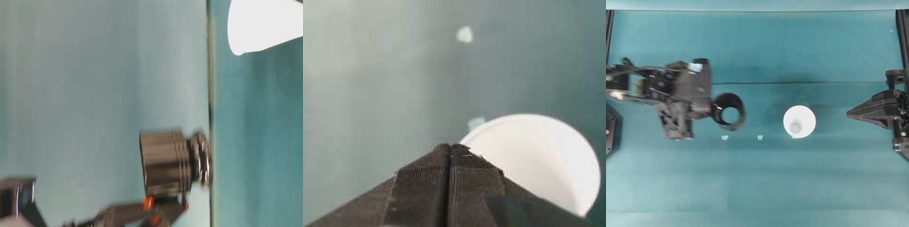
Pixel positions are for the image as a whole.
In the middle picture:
Query: Depth-wise, how much farther is pixel (x=339, y=202) than the cup near (x=545, y=157), in inches?
Result: approx. 2.5 inches
Query: Depth estimate for pixel (x=350, y=62), please. Report lengths in inches.
Result: approx. 19.2 inches
Query: i need the depth for pixel (x=525, y=68)
Report lengths in inches.
Result: approx. 17.6 inches
Query: which is nearer, pixel (x=348, y=151) or pixel (x=348, y=34)
Result: pixel (x=348, y=151)
Query: Has pixel (x=326, y=203) got more than 39 inches of space between it and the camera?
Result: no
Query: Please tell me the depth of pixel (x=447, y=93) as seen from the camera. Report lengths in inches.
Result: approx. 17.5 inches
